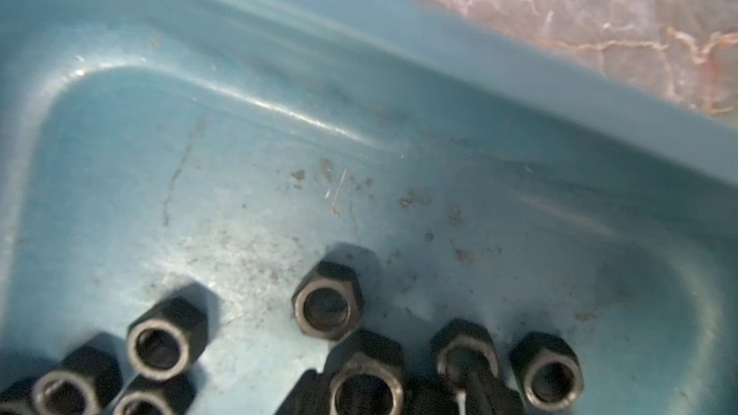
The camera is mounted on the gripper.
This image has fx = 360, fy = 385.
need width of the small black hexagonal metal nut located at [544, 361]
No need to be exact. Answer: Around 2 cm, I'd say.
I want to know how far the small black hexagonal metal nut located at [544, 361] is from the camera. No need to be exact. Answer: Around 10 cm.
